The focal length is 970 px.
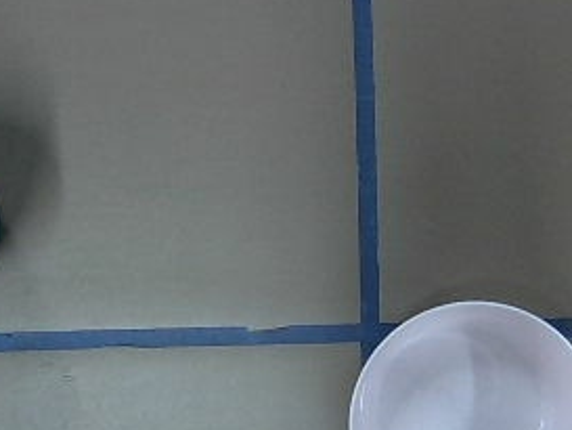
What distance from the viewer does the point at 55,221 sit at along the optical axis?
510 millimetres

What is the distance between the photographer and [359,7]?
0.509 meters

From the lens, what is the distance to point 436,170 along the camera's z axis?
505 mm

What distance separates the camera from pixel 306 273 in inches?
19.91

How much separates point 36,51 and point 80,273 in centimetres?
11.8

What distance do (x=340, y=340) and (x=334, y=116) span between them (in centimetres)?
11.7

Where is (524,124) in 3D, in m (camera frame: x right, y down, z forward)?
(0.123, -0.046, 0.505)

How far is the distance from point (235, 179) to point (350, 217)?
0.207 ft

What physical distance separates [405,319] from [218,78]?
6.24 inches

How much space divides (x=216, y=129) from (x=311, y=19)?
7.4 cm

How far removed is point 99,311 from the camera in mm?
507

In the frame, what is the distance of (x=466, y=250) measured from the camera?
50.4 cm

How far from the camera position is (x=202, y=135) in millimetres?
509

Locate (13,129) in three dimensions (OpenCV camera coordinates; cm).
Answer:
(-14.3, -4.5, 51.2)

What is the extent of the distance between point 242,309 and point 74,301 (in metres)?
0.088

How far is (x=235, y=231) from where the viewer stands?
0.507 meters

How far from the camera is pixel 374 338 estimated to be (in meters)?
0.504

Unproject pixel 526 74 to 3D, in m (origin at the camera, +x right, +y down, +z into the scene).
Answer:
(0.124, -0.072, 0.506)
